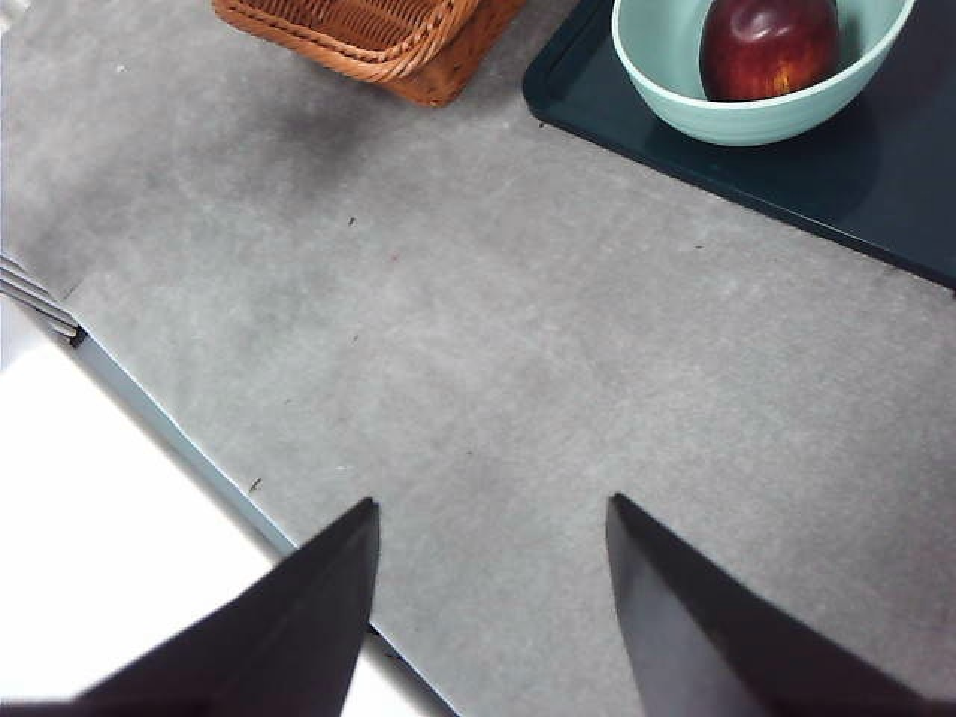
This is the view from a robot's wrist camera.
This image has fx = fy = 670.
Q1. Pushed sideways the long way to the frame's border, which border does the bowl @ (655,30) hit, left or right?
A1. Left

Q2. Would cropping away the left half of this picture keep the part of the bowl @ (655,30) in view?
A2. Yes

